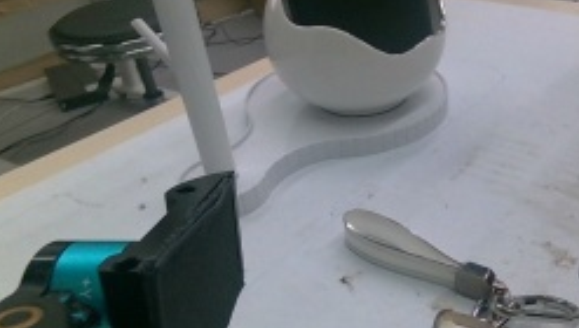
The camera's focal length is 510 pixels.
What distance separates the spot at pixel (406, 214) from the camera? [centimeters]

approximately 30 cm

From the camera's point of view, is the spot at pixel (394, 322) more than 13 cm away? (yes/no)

yes

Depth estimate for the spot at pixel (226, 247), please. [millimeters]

approximately 98 mm

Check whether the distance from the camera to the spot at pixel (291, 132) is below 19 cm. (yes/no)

no

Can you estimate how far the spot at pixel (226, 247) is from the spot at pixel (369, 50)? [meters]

approximately 0.26 m

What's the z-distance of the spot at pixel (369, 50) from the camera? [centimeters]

approximately 33 cm

